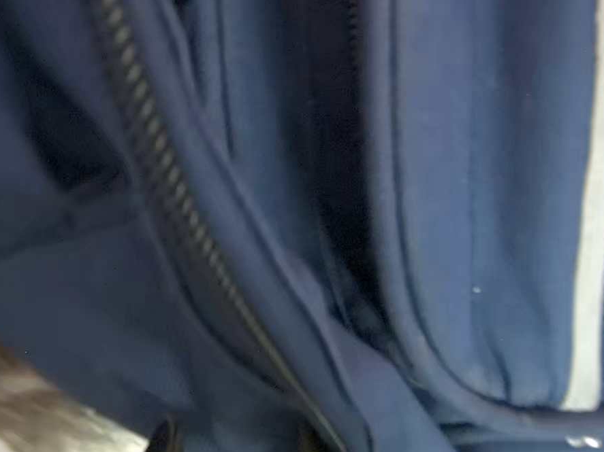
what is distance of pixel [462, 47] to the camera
6.9 centimetres
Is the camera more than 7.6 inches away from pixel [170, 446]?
No
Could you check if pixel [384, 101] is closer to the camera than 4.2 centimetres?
No
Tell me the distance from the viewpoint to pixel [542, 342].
9.3 centimetres
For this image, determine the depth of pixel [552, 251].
8.8 centimetres
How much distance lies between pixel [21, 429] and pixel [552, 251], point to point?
11.8 centimetres
